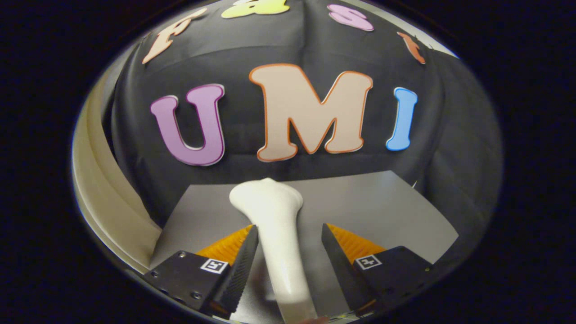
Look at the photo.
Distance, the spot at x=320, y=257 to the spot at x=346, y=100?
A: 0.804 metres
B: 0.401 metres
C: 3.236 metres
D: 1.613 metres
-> B
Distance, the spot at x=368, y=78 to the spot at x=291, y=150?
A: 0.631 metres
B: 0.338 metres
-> B
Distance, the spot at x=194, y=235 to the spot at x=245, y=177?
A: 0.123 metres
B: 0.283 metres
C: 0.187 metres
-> B
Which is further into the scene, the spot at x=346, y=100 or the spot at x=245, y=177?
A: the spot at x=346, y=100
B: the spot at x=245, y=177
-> B
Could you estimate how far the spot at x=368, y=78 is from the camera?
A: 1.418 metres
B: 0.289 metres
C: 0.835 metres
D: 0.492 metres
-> B
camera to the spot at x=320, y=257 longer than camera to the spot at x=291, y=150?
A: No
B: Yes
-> A
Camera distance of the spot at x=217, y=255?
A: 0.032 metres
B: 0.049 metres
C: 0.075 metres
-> C
